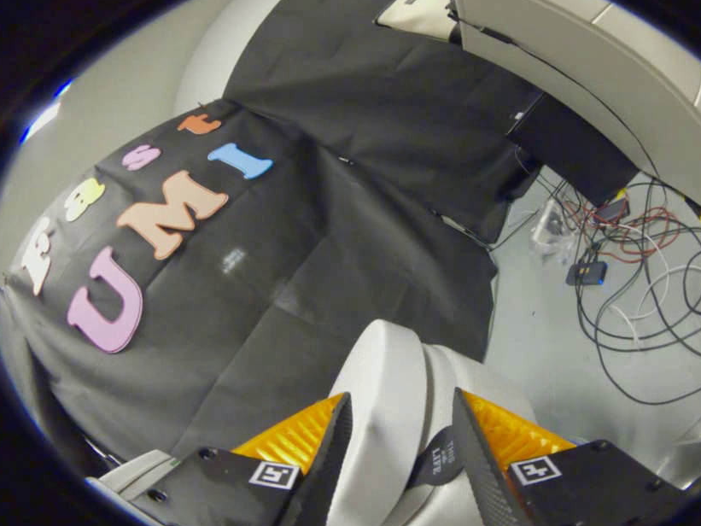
Q: Distance between point x=618, y=338 and the smooth pale grey floor at x=535, y=345 please
A: 25.5cm
Q: Guess how far the smooth pale grey floor at x=535, y=345 is from the lens.
A: 53.1cm
Q: So how far is point x=411, y=95 from the black booth wall at x=365, y=225?
A: 64.0cm
Q: How far from the camera would you say point x=263, y=423 is?
A: 58.1cm
Q: What depth would a depth sensor at the camera report for the black booth wall at x=365, y=225?
A: 98.5cm
